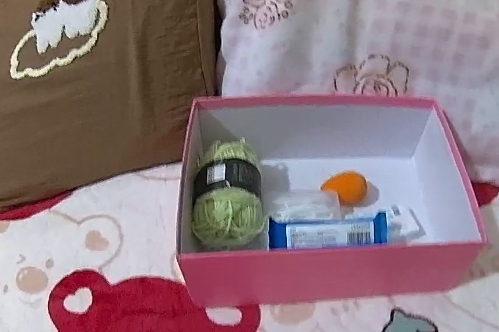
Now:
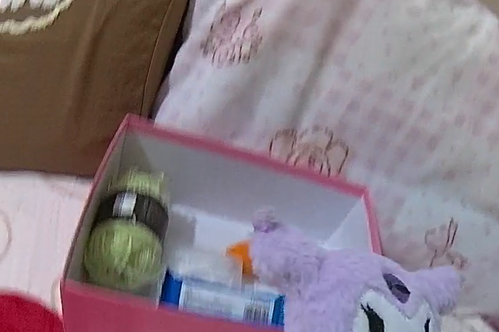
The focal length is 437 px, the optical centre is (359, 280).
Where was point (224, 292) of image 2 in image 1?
[327, 224]
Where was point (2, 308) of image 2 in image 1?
[130, 295]
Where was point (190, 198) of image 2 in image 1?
[275, 150]
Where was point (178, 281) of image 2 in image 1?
[282, 226]
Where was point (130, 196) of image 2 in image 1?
[220, 165]
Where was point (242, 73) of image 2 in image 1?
[286, 28]
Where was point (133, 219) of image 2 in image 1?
[227, 185]
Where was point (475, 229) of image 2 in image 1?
out of view
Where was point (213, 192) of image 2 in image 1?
[295, 139]
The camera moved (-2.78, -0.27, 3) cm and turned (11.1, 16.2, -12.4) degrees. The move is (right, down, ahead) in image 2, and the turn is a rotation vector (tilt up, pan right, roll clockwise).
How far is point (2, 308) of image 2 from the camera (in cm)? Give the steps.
In image 1: (130, 295)
Lens distortion: too large to triangulate
Estimated depth ≈ 30.0 cm
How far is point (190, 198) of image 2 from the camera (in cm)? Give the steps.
In image 1: (275, 150)
Lens distortion: too large to triangulate
Estimated depth ≈ 47.2 cm
